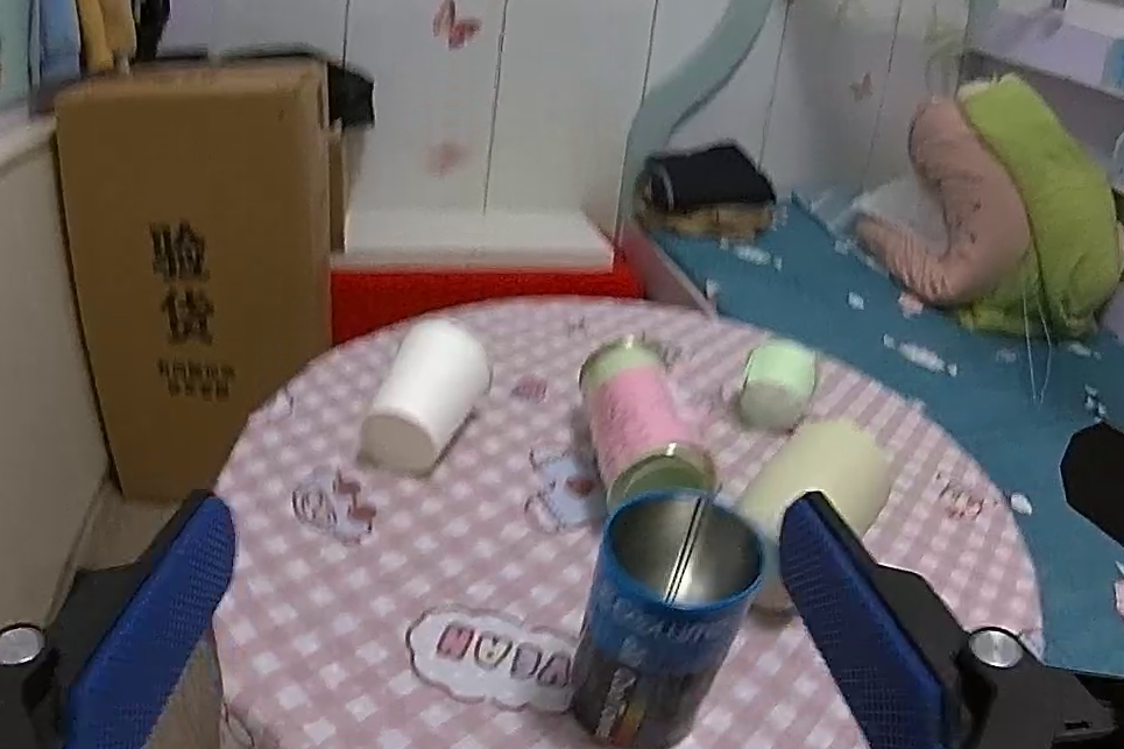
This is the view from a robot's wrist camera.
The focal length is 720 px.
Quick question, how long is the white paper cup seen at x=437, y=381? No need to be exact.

11 cm

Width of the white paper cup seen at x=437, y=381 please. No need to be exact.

6 cm

